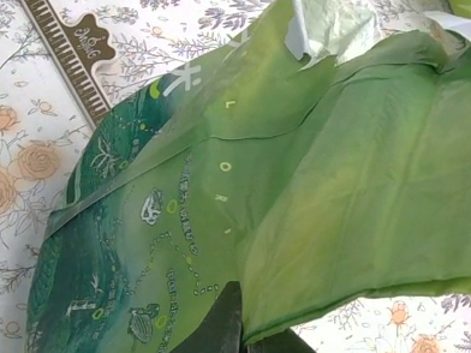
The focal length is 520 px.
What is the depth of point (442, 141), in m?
0.123
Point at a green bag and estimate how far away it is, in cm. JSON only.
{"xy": [412, 172], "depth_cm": 12.0}
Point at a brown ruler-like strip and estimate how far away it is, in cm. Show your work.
Pixel: (77, 45)
Edge pixels: (52, 56), (101, 28)
Apparent span = √((101 - 52)² + (56 - 28)²) = 56 px
Physical span ≈ 4.2 cm
Distance = focal length · physical span / apparent span = 520 · 4.2 / 56 = 39.0 cm
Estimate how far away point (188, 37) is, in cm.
43.5
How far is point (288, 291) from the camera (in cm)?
10.9
